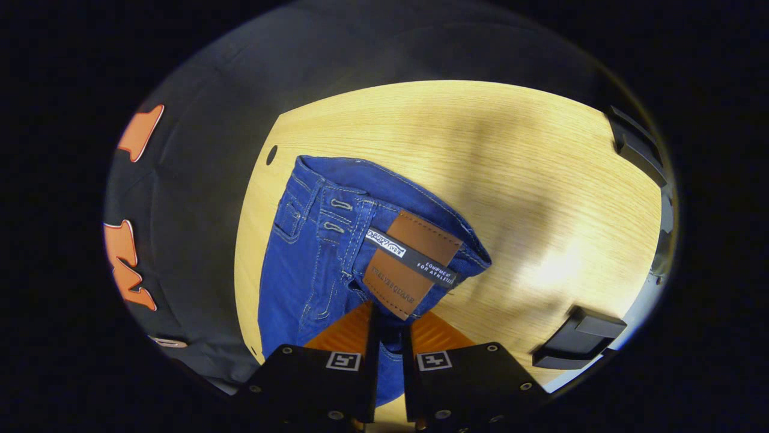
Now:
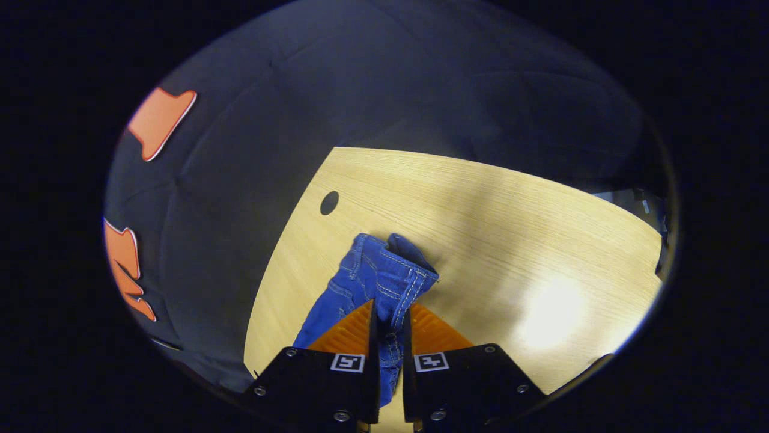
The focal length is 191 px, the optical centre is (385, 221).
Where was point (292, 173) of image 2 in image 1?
[243, 138]
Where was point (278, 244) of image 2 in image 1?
[242, 209]
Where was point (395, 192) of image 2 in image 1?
[322, 124]
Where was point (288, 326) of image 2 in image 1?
[254, 285]
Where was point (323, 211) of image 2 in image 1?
[268, 163]
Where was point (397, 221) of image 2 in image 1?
[322, 147]
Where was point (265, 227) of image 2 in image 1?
[227, 194]
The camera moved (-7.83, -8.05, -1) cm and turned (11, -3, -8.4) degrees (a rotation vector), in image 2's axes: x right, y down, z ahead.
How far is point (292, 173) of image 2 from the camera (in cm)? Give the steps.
In image 1: (243, 138)
Lens distortion: too large to triangulate
Depth by eye ~ 39.9 cm
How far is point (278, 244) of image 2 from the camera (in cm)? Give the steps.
In image 1: (242, 209)
Lens distortion: too large to triangulate
Depth by eye ~ 44.3 cm
